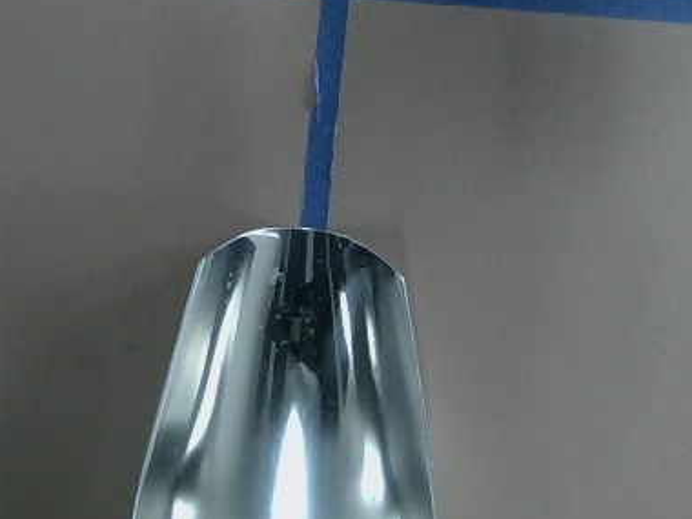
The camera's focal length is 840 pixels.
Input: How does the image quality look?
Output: The image is somewhat soft and grainy, with dim lighting on the surface.
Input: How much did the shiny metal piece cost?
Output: Can't tell from the photo.
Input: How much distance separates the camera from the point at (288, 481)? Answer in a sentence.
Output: Looking through the camera, the point at (288, 481) is about 27.7 centimeters away.
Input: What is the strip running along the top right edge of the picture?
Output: A strip of blue tape
